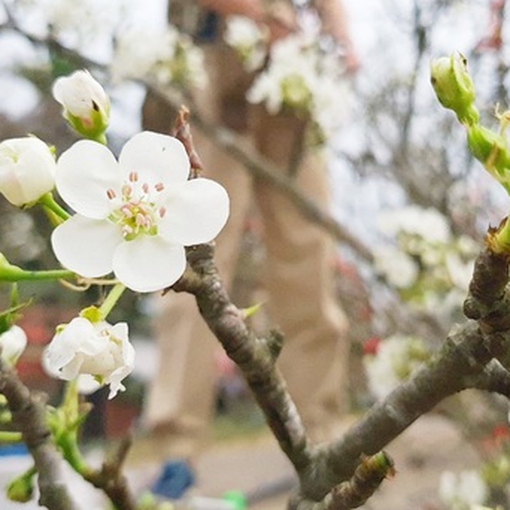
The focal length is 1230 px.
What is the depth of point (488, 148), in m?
0.612
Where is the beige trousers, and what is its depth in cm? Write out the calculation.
Location: (282, 279)
Edges: (190, 455), (234, 58)
Span in the image = sqrt((234 - 190)**2 + (455 - 58)**2) = 399 px
Actual span ~ 88.0 cm
Depth = focal length * actual span / span in the image = 1230 * 88.0 / 399 = 271.3 cm
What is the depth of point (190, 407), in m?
2.451
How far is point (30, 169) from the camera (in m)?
0.668
